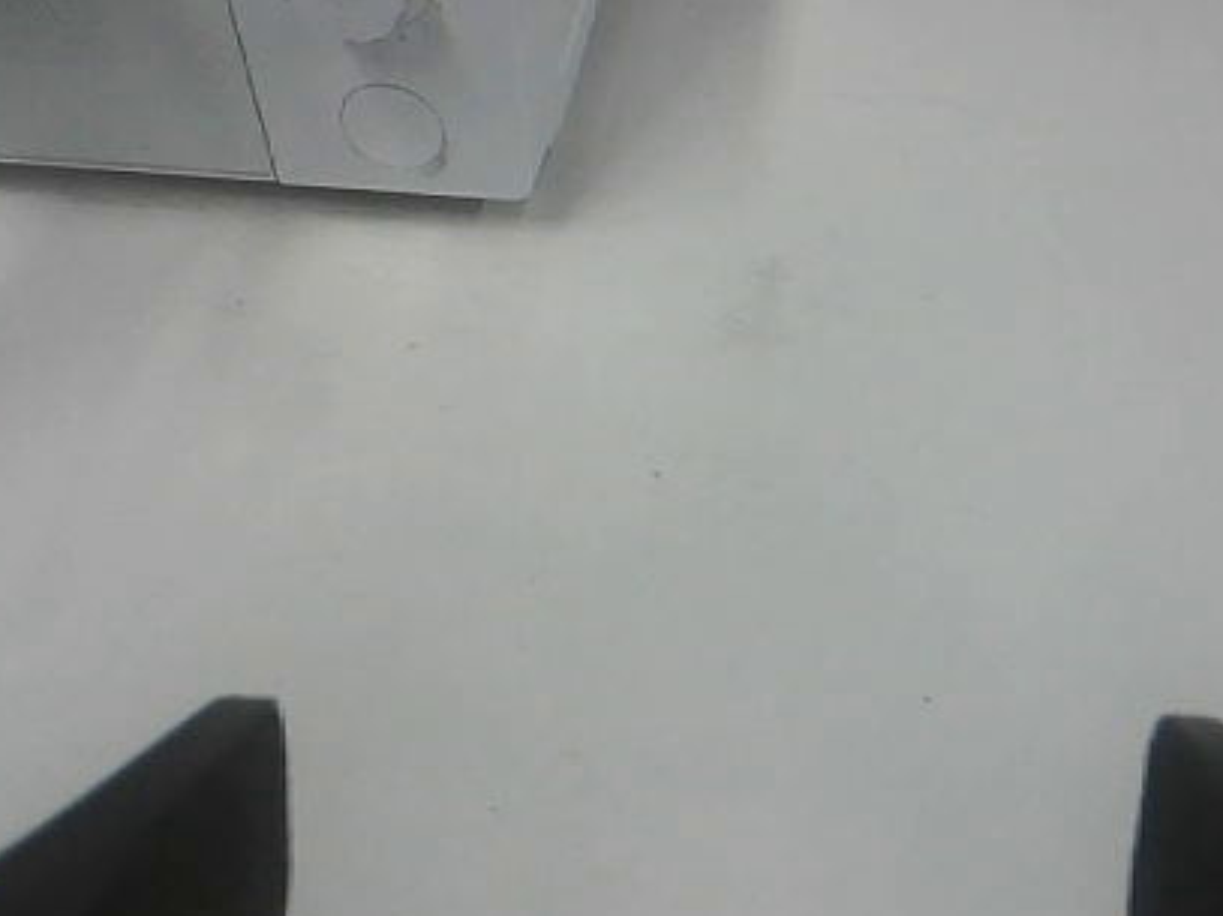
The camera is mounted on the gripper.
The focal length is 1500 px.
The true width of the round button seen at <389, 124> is 34 millimeters.
